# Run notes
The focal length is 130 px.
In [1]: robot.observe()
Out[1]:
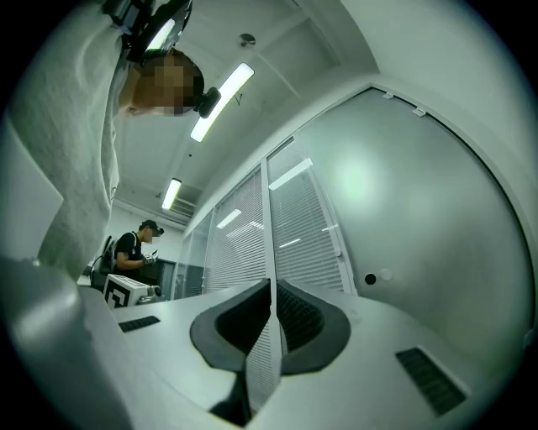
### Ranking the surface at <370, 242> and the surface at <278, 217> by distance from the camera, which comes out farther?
The surface at <278, 217>

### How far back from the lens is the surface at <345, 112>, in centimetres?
Around 75 cm

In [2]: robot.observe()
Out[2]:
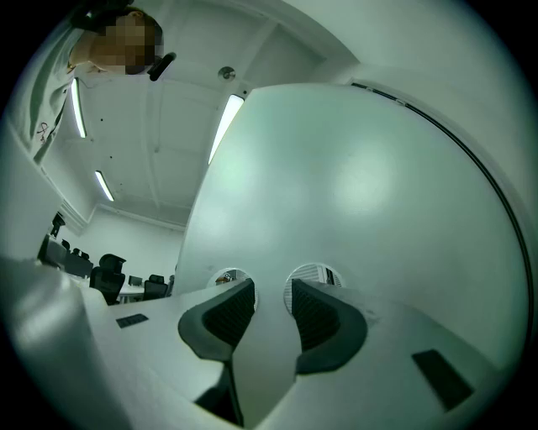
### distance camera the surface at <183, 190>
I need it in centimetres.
Around 327 cm

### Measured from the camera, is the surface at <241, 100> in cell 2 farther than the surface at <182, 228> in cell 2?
Nope

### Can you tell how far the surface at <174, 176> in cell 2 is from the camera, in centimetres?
Around 283 cm

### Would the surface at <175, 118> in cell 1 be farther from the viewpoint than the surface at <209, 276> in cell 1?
Yep

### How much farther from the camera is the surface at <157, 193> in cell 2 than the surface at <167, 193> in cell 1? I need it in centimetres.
84 cm

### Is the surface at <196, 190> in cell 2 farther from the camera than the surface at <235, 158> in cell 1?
Yep

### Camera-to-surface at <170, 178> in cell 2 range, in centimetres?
Around 284 cm

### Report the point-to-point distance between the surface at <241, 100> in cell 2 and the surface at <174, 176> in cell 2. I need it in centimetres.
Around 280 cm

